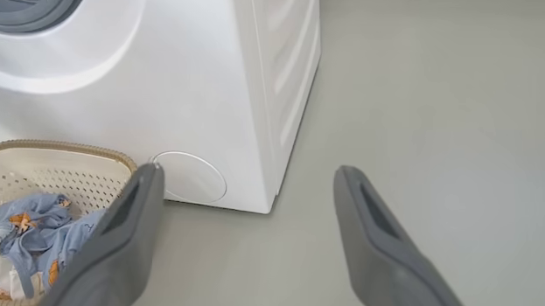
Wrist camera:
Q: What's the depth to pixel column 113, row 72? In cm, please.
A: Maybe 46.3 centimeters.
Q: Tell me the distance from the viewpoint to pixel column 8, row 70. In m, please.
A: Roughly 0.524 meters.
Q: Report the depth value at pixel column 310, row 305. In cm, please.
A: Roughly 51.7 centimeters.
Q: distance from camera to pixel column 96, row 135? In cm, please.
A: Roughly 55.3 centimeters.
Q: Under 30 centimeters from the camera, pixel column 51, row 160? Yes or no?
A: no
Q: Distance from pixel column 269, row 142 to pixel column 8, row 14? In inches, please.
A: 13.6 inches
